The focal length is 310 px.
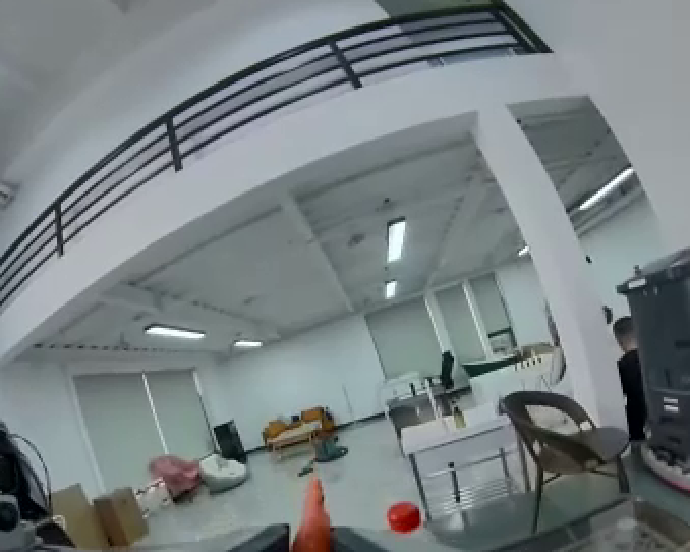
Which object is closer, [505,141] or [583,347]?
[583,347]

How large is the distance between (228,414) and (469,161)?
18.285ft

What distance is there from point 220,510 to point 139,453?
1.783 metres

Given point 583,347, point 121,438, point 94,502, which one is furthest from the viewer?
point 121,438

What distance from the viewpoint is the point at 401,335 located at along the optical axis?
5.454 meters

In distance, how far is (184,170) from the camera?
2038 millimetres

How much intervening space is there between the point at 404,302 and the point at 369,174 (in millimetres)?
3304

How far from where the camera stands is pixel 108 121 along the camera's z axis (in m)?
2.727

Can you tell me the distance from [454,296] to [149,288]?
4.867m

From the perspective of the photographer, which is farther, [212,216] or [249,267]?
[249,267]

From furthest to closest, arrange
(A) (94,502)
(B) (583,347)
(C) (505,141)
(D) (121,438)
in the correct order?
(D) (121,438)
(A) (94,502)
(C) (505,141)
(B) (583,347)

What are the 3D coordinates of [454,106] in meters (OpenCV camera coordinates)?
(0.699, -1.107, 1.969)

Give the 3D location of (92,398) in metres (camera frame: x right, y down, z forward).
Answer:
(-3.546, 1.481, 3.235)

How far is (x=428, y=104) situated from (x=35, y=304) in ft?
11.356

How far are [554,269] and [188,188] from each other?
7.599 ft

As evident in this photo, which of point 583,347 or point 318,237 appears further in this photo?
point 318,237

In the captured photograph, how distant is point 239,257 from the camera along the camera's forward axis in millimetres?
3093

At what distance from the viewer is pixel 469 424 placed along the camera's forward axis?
1.543 m

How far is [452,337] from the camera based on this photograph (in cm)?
543.7

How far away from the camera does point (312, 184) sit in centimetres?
253.0

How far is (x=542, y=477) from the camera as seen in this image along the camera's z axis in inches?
39.76

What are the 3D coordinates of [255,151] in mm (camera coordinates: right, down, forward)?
(-559, -828, 2004)

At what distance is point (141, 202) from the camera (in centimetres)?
202.9
